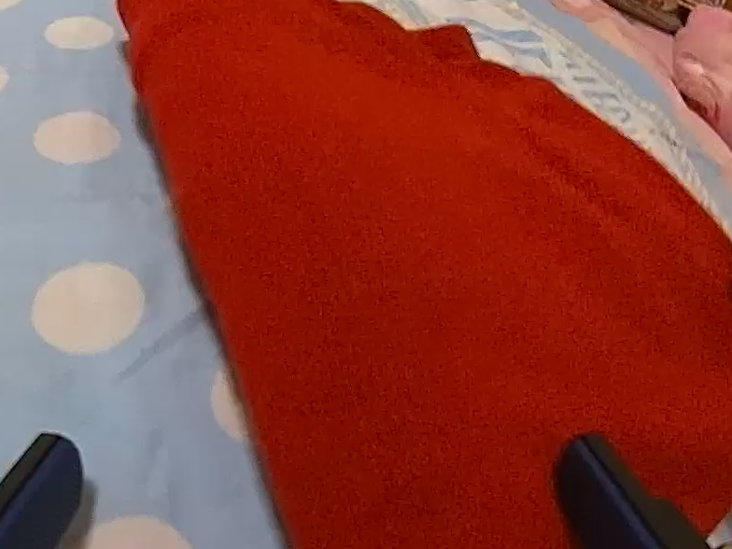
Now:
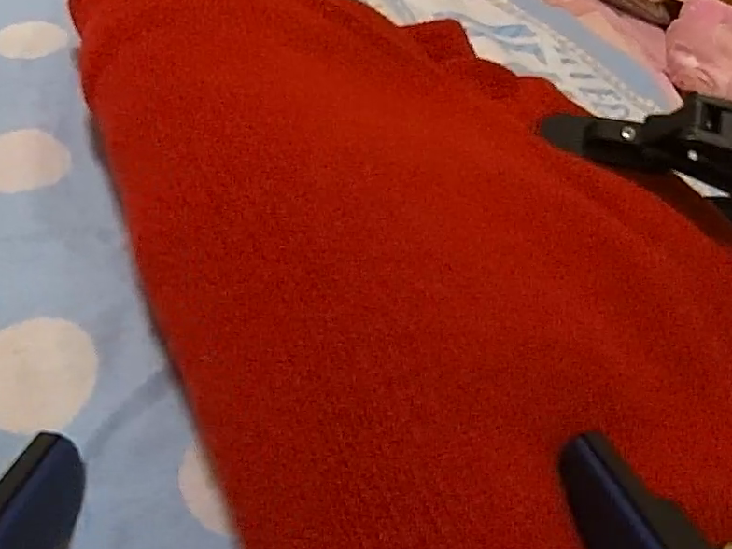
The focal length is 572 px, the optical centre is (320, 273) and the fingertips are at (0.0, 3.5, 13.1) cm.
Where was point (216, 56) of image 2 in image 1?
[248, 55]
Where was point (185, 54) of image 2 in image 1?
[221, 52]
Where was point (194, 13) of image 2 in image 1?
[230, 17]
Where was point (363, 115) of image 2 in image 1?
[373, 106]
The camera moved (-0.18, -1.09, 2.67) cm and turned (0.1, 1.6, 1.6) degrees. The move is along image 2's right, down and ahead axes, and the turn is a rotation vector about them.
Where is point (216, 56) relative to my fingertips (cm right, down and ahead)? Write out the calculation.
Match in image 1: (248, 55)
Lens distortion: large, but it mostly cancels out here
Corrected for the turn = (248, 55) rotated by (-0.1, -1.6, -1.6) degrees = (226, 58)
Shift in x = 226 − 216 = 10 px
Pixels from centre = 226 − 320 = -94 px
Depth = (focal length × move right − pixels from centre × move ahead) / shift = (572 × (-0.18) − (-94) × 2.67) / 10 = (-102.96 − (-250.98)) / 10 = 148.02 / 10 = 14.8 cm
Right of the camera ≈ -2.9 cm
Down from the camera ≈ -6.0 cm
From the fingertips = (right, down, depth) − fingertips = (-2.9, -6.0, 14.8) − (0.0, 3.5, 13.1) = (-2.9, -9.5, 1.7) cm
Between the fingers? no
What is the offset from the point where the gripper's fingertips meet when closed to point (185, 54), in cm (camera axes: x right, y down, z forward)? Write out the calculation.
Match in image 1: (221, 52)
Lens distortion: too large to triangulate
Depth by eye ≈ 14.1 cm
Right of the camera ≈ -3.6 cm
Down from the camera ≈ -5.8 cm
From the fingertips = (right, down, depth) − fingertips = (-3.6, -5.8, 14.1) − (0.0, 3.5, 13.1) = (-3.6, -9.3, 1.0) cm
Between the fingers? no
